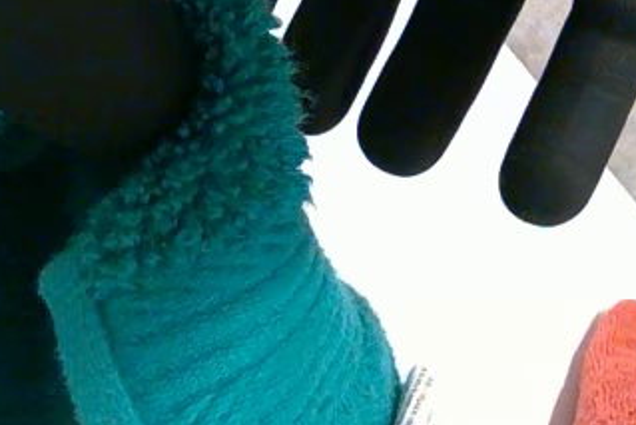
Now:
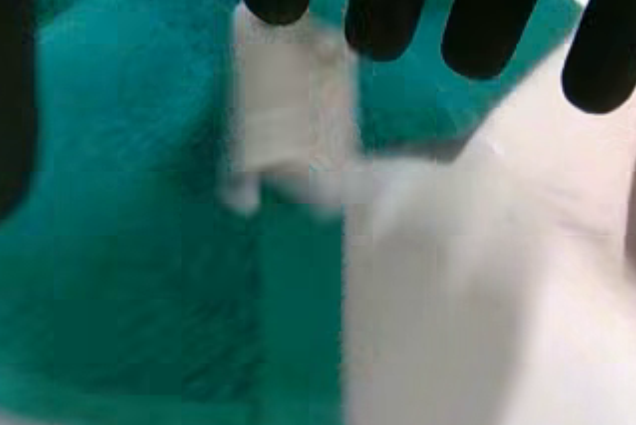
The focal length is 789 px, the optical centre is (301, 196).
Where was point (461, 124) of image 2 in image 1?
hidden
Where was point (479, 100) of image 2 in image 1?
hidden
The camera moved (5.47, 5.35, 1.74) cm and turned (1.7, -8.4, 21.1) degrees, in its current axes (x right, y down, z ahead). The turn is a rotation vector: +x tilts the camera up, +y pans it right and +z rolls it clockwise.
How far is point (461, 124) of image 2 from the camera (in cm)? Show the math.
Match in image 1: hidden, so can't triangulate
Estimated depth ~ 26.8 cm
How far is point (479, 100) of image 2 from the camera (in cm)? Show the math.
Match in image 1: hidden, so can't triangulate
Estimated depth ~ 28.6 cm
